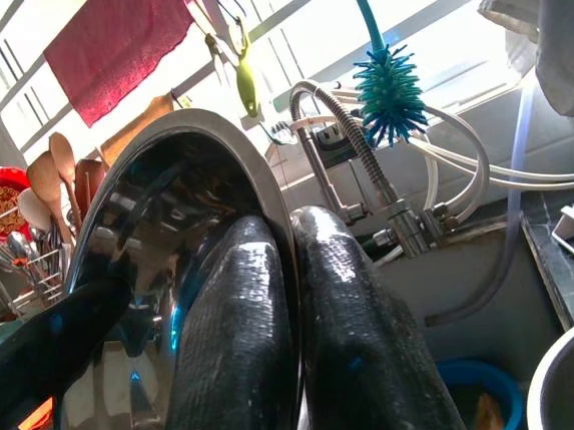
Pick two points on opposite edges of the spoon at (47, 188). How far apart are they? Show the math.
Actual size: about 16.6 cm
Edges: (37, 159), (67, 243)
Apparent size = sqrt((67 - 37)^2 + (243 - 159)^2) = 89 px
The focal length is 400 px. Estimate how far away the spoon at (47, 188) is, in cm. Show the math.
Distance = focal length * actual size / apparent size = 400 * 16.6 / 89 = 74.6 cm
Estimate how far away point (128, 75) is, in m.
0.656
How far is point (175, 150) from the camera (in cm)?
15.3
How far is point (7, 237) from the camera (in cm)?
67.0
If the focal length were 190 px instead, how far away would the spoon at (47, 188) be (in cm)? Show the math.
Distance = focal length * actual size / apparent size = 190 * 16.6 / 89 = 35.4 cm
